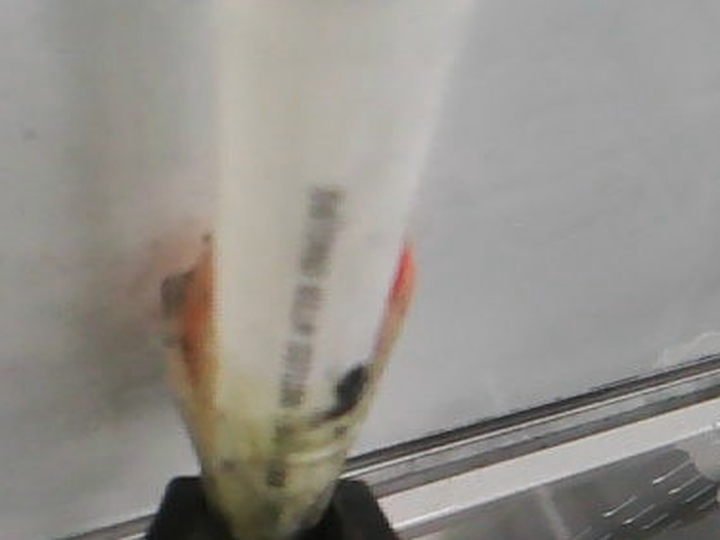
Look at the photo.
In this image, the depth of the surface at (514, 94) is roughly 10.1 centimeters.
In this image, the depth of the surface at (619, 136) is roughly 11.9 centimeters.
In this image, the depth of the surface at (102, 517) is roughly 16.4 centimeters.
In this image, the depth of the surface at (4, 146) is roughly 7.6 centimeters.
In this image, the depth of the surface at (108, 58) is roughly 7.3 centimeters.
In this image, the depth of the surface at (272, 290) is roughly 6.9 centimeters.
